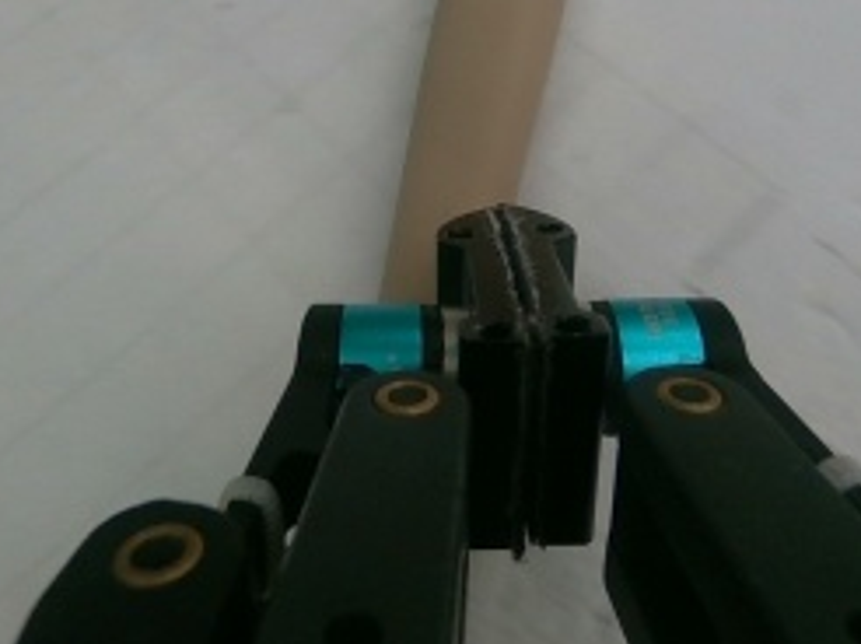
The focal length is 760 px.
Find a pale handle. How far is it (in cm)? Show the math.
Location: (495, 29)
Edges: (429, 53), (544, 82)
Span in the image = √((544 - 429)² + (82 - 53)²) = 119 px
Actual span ≈ 2.2 cm
Distance = focal length · actual span / span in the image = 760 · 2.2 / 119 = 14.1 cm
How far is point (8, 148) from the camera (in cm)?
15.2
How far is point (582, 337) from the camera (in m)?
0.075
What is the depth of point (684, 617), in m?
0.061
